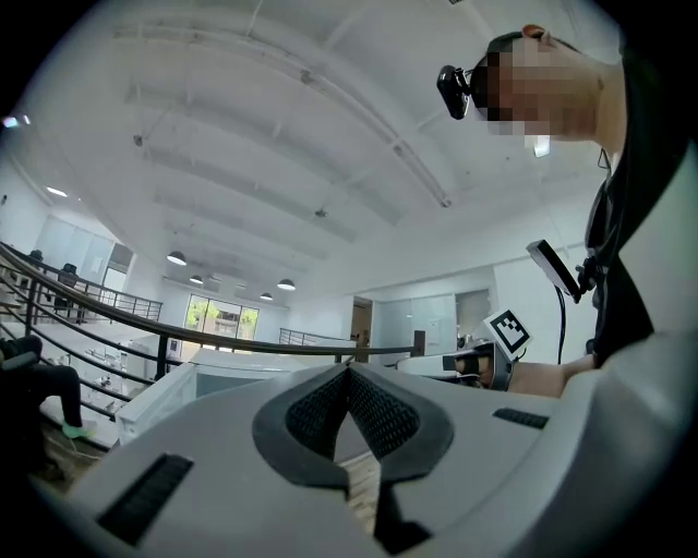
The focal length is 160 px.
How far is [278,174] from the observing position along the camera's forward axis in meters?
2.838

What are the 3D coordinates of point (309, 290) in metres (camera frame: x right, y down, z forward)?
(-1.513, 0.382, 6.107)

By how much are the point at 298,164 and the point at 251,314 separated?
636.3cm

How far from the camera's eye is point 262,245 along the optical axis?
16.928 ft

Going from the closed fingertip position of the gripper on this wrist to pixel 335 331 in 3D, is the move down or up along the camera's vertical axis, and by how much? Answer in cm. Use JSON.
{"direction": "down", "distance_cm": 159.9}

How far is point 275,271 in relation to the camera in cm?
684.6

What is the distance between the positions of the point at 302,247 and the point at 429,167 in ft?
14.052

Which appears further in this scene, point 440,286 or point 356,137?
point 440,286

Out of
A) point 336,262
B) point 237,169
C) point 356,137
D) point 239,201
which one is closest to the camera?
point 356,137

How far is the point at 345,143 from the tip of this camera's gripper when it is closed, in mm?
3012

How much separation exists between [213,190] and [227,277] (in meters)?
4.152

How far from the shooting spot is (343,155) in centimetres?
236.8

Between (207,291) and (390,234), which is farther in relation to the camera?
(207,291)

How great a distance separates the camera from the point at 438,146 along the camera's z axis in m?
1.824

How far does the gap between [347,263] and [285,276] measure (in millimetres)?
3570

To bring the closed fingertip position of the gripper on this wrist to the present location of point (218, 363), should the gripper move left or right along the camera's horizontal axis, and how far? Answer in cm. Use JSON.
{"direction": "left", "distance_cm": 45.4}

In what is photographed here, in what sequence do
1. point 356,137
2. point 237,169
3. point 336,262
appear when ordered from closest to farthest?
point 356,137 < point 237,169 < point 336,262

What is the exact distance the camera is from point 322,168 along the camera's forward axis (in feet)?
8.427

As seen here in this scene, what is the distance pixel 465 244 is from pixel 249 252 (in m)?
6.470

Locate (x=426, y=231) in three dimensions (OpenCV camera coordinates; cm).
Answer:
(159.6, -100.6, 313.7)

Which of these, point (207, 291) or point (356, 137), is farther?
point (207, 291)

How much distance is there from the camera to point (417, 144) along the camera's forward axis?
71.46 inches

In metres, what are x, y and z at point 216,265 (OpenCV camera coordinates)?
(-5.676, -0.643, 5.933)

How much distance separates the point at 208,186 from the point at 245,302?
476.8cm

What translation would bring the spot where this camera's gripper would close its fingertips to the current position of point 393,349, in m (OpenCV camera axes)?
(0.608, 0.919, 2.070)

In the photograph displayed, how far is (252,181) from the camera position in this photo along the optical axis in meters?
2.947

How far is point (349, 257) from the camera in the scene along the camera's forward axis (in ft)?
15.784
